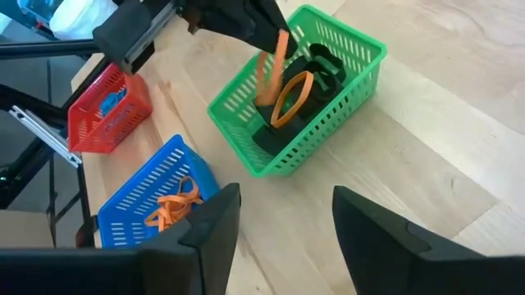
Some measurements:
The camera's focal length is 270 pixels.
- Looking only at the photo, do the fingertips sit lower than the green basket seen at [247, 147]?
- yes
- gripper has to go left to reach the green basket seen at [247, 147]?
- yes
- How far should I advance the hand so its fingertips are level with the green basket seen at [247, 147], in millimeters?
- 154 mm
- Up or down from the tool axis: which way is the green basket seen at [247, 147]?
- down
